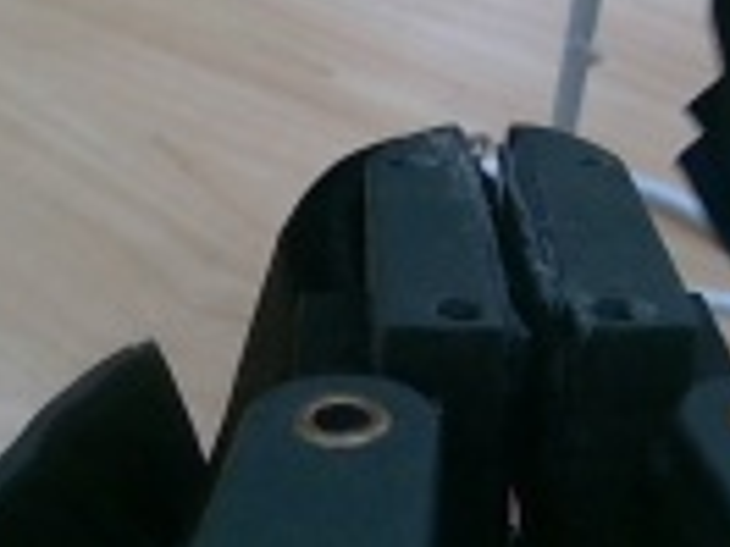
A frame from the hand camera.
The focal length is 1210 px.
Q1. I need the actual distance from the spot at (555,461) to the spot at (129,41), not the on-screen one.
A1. about 32.8 centimetres

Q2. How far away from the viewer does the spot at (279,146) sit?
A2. about 34.9 centimetres

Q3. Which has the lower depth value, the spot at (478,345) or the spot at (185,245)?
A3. the spot at (478,345)

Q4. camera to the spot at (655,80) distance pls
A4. about 38.3 centimetres

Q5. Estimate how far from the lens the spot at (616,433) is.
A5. about 7.9 centimetres

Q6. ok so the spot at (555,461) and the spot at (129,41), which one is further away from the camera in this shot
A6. the spot at (129,41)

